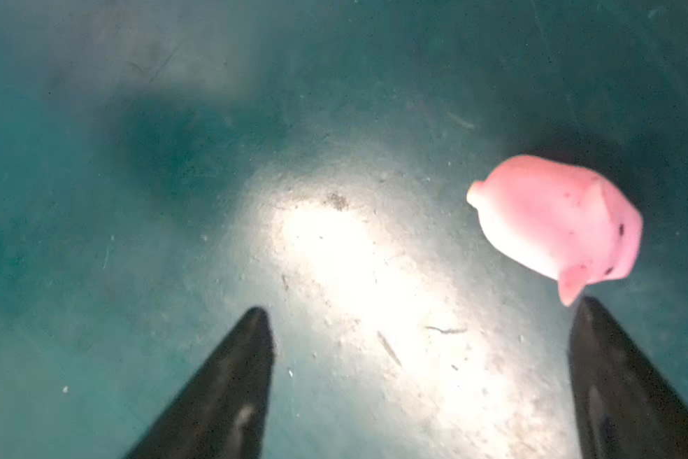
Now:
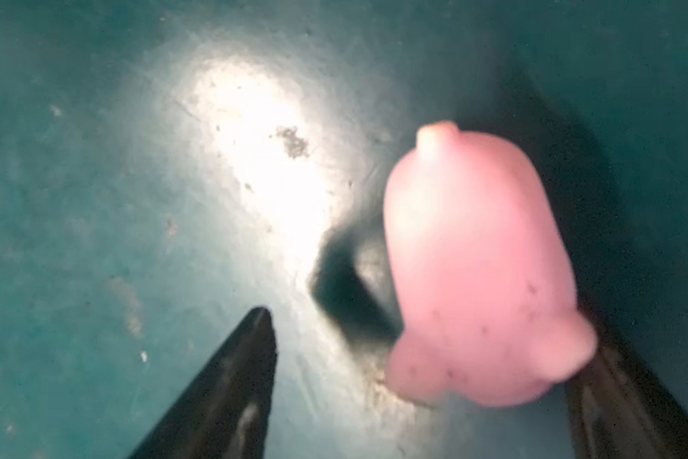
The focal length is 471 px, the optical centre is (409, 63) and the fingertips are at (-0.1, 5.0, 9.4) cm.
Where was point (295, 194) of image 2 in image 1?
[347, 231]
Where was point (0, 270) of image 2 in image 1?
[193, 353]
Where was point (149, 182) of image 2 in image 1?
[266, 259]
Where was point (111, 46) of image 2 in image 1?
[226, 186]
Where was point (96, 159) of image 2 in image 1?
[233, 257]
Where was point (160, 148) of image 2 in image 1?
[267, 235]
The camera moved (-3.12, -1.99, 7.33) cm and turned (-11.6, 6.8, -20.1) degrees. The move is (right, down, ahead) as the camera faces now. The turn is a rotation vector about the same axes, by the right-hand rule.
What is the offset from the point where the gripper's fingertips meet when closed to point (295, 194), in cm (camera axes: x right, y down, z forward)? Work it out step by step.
In image 1: (347, 231)
Lens distortion: small, but non-square pixels can throw off triangulation
Depth by eye ≈ 10.8 cm
Right of the camera ≈ -2.6 cm
Down from the camera ≈ 2.8 cm
From the fingertips = (right, down, depth) - fingertips = (-2.6, 2.8, 10.8) - (-0.1, 5.0, 9.4) = (-2.5, -2.2, 1.4) cm
Would closing now pinch that exact spot? no
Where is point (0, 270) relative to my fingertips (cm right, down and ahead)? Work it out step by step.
In image 1: (193, 353)
Lens distortion: small, but non-square pixels can throw off triangulation
Depth by eye ≈ 12.8 cm
Right of the camera ≈ -11.2 cm
Down from the camera ≈ 5.3 cm
From the fingertips = (right, down, depth) - fingertips = (-11.2, 5.3, 12.8) - (-0.1, 5.0, 9.4) = (-11.1, 0.3, 3.4) cm
Would closing now pinch that exact spot? no
